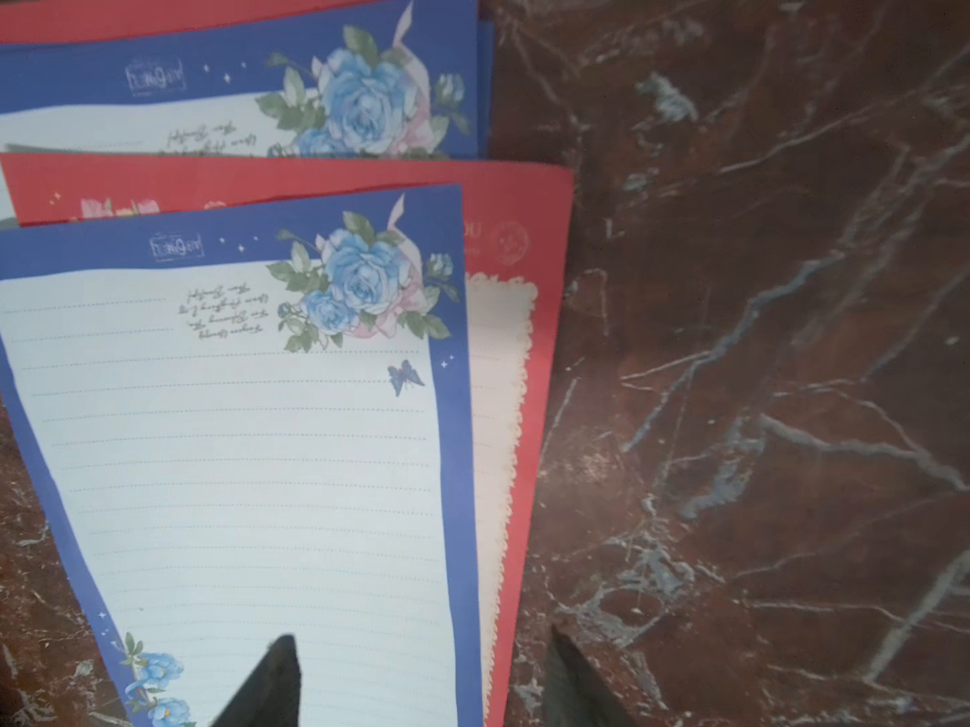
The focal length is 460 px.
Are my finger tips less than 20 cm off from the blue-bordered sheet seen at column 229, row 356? yes
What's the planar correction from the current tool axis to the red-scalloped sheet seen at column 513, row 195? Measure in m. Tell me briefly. The gripper should go 0.024 m right and 0.079 m up.
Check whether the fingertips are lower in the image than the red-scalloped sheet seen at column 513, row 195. Yes.
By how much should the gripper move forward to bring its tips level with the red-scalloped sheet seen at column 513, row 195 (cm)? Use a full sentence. Ignoring sideways offset, the red-scalloped sheet seen at column 513, row 195 is ahead of the fingertips along the gripper's pointing direction by 6.6 cm.
